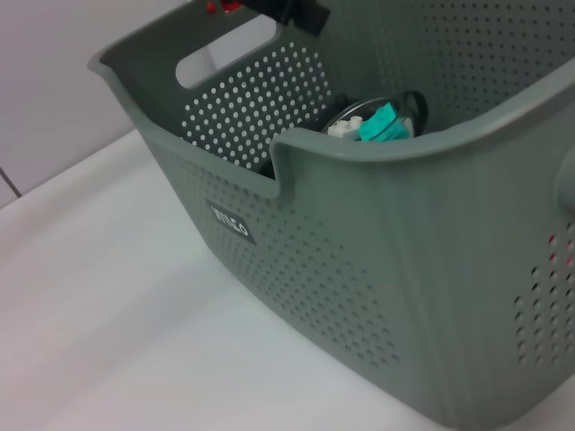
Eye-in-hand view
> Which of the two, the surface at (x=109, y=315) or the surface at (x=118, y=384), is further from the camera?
The surface at (x=109, y=315)
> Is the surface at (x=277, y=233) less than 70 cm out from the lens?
Yep
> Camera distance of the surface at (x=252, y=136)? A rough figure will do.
54 cm
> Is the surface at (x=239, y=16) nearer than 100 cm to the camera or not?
Yep
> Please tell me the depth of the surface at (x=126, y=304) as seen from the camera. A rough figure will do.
49 cm
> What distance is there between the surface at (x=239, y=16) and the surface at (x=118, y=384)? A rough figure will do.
33 cm
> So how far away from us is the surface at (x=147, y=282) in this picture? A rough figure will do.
51 cm
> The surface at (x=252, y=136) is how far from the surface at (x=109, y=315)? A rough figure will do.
21 cm
